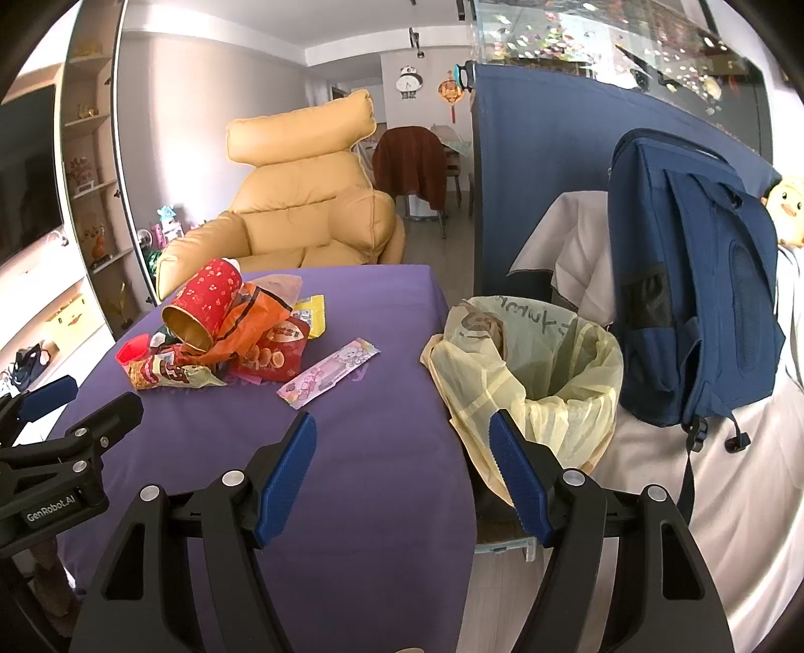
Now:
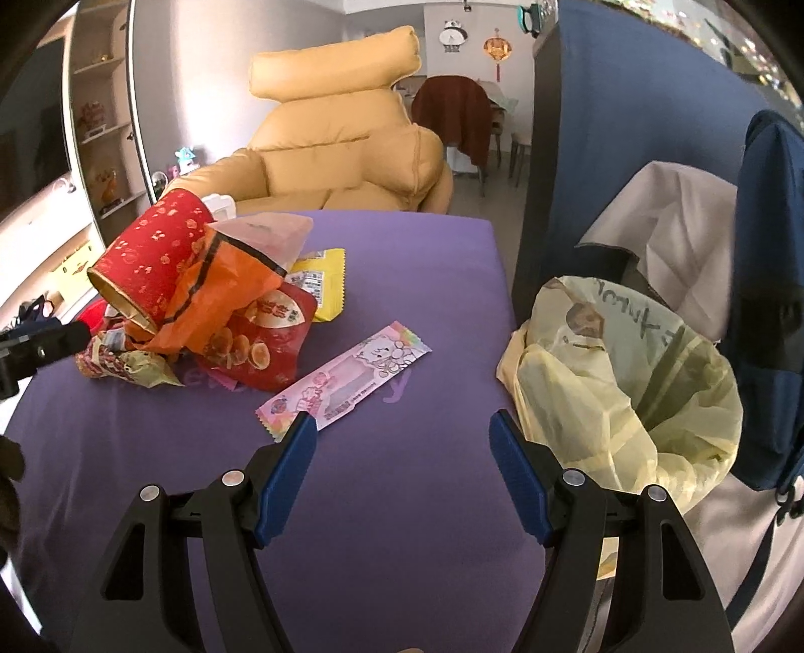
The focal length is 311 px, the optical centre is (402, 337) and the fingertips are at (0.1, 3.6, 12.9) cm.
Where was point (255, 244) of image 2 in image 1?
[275, 293]
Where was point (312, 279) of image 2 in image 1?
[305, 314]
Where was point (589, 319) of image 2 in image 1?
[478, 320]
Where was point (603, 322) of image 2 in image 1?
[501, 323]
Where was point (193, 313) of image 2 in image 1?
[240, 333]
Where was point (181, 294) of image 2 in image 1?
[228, 323]
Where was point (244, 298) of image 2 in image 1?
[270, 324]
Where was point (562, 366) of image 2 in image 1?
[457, 349]
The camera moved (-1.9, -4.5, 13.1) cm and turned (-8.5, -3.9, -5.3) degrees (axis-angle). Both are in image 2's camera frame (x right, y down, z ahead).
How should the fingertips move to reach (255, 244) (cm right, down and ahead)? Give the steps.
Same point in image 1: (275, 293)
Lens distortion: noticeable, but triangulation still works here
With the camera's turn undone = (275, 293) rotated by (8.5, 3.9, 5.3) degrees = (302, 235)
Shift in x = 302 − 255 = 47 px
Pixels from centre = 302 − 402 = -100 px
Depth = (focal length × move right − pixels from centre × move ahead) ÷ shift = (311 × (-1.9) − (-100) × 13.1) ÷ 47 = (-590.9 − (-1310)) ÷ 47 = 719.1 ÷ 47 = 15.3 cm
Right of the camera ≈ -8.2 cm
Down from the camera ≈ -5.2 cm
From the fingertips = (right, down, depth) − fingertips = (-8.2, -5.2, 15.3) − (0.1, 3.6, 12.9) = (-8.3, -8.8, 2.4) cm
Between the fingers? no
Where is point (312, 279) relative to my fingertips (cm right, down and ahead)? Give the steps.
Same point in image 1: (305, 314)
Lens distortion: small
With the camera's turn undone = (305, 314) rotated by (8.5, 3.9, 5.3) degrees = (330, 260)
Shift in y = 260 − 279 = -19 px
Pixels from centre = 260 − 337 = -77 px
Depth = (focal length × move down − pixels from centre × move ahead) ÷ shift = (311 × (-4.5) − (-77) × 13.1) ÷ (-19) = (-1399.5 − (-1008.7)) ÷ (-19) = -390.8 ÷ (-19) = 20.6 cm
Right of the camera ≈ -6.2 cm
Down from the camera ≈ -4.0 cm
From the fingertips = (right, down, depth) − fingertips = (-6.2, -4.0, 20.6) − (0.1, 3.6, 12.9) = (-6.3, -7.6, 7.7) cm
Between the fingers? no
